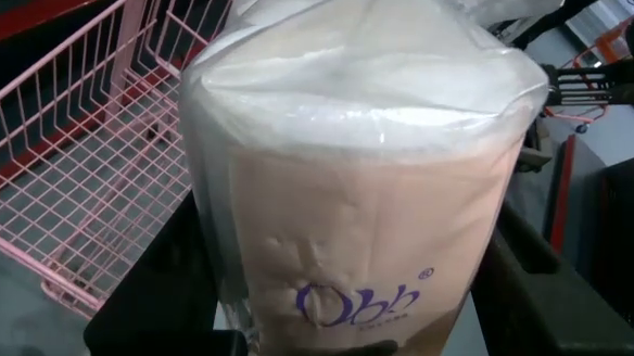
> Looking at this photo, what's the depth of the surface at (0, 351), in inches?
Around 31.1 in.
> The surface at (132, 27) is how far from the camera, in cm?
Around 56.9 cm.
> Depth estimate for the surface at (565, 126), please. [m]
Around 2.455 m.
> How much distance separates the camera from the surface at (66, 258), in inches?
Around 36.6 in.
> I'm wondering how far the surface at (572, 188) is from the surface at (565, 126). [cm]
Around 68.8 cm.
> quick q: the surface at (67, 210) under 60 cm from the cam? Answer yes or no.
No.
